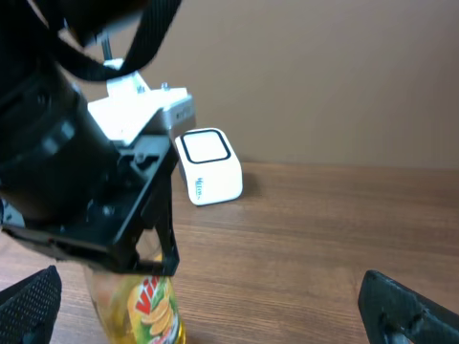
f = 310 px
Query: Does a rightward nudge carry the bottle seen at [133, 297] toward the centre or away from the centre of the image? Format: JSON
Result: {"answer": "toward the centre"}
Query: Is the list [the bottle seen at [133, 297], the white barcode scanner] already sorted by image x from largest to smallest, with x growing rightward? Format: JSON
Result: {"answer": "no"}
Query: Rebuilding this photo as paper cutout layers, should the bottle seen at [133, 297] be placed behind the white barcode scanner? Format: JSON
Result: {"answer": "no"}
